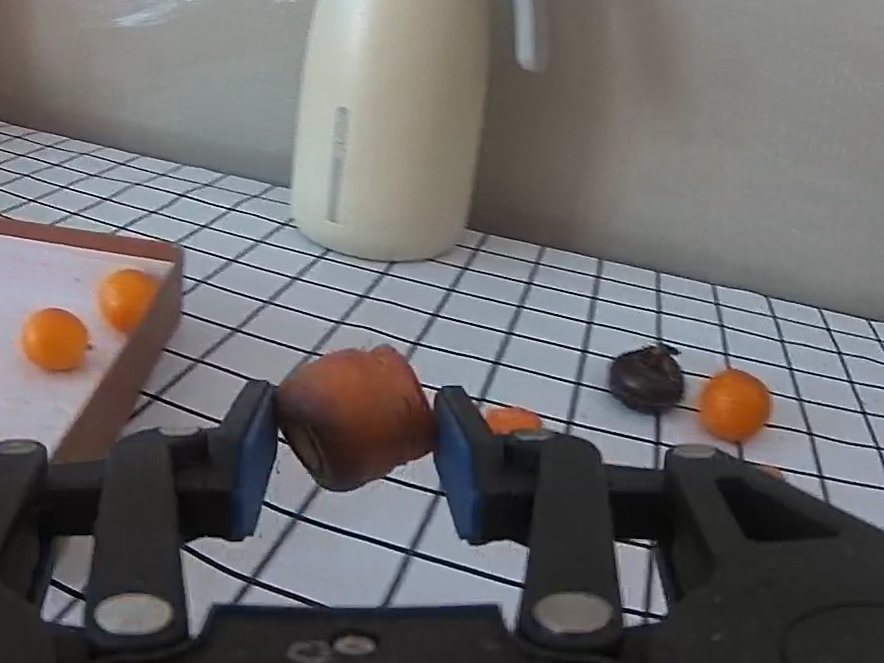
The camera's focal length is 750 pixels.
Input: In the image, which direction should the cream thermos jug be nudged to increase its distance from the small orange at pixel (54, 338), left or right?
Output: right
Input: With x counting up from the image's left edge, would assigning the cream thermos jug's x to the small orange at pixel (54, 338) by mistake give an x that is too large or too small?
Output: too large
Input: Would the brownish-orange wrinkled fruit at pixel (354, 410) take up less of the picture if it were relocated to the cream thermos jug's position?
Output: yes
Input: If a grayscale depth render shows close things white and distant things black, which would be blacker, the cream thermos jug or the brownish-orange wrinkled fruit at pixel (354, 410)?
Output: the cream thermos jug
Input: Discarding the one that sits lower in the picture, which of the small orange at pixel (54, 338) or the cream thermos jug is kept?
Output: the cream thermos jug
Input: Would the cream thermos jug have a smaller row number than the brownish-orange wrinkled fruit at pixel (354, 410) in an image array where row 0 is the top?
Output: yes
